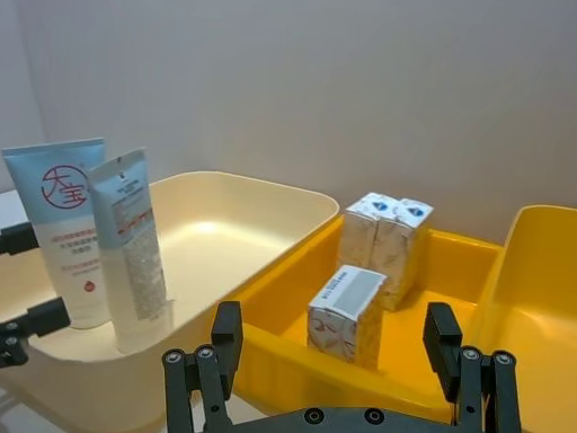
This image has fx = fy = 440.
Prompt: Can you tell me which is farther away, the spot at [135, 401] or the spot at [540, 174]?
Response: spot at [540, 174]

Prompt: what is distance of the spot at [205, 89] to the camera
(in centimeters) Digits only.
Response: 60

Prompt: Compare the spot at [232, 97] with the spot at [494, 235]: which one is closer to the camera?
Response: spot at [494, 235]

